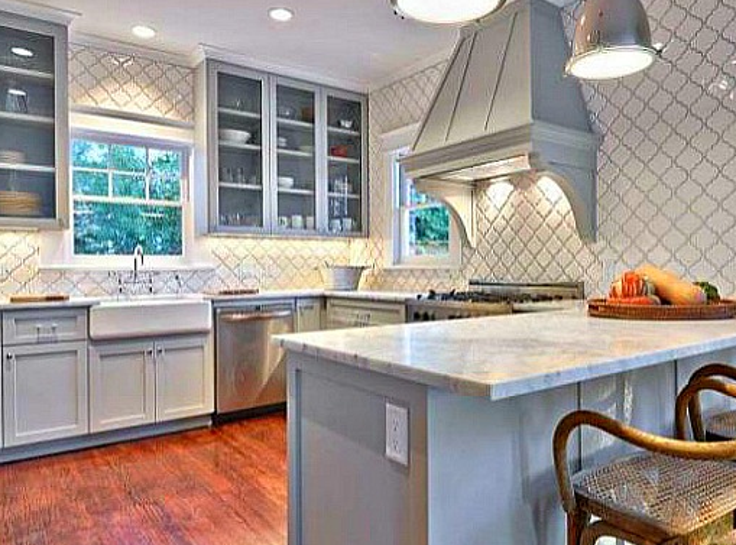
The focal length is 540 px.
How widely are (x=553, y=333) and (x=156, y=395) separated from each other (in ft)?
9.47

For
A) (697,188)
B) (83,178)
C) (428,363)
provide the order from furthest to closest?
(83,178)
(697,188)
(428,363)

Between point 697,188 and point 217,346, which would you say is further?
point 217,346

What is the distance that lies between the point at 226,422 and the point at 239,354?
1.68 ft

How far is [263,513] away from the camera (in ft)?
8.16

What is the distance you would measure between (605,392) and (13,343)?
3204mm

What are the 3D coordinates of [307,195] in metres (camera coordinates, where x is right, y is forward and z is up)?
(-0.54, 4.82, 0.68)

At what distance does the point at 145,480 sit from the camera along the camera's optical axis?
2.91 meters

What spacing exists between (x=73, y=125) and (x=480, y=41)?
2865 mm

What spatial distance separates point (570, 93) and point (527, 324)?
6.09 ft

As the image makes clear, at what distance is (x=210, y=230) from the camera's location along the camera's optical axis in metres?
4.24

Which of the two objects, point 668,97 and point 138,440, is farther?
point 138,440

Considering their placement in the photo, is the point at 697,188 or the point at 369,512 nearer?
the point at 369,512

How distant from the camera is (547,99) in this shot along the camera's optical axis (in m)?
3.04

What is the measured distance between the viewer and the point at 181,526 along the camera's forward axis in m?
2.37

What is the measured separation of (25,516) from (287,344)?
1855mm

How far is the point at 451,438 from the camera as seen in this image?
1.19 metres

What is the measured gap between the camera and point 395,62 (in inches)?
175

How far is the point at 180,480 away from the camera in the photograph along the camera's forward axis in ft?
9.51

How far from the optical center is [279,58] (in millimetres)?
4380

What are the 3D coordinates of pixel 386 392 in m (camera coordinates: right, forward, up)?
(0.04, 1.25, -0.28)

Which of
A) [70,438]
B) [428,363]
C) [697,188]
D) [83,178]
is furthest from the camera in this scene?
[83,178]

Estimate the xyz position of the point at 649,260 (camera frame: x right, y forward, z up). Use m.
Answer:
(1.54, 2.98, 0.06)
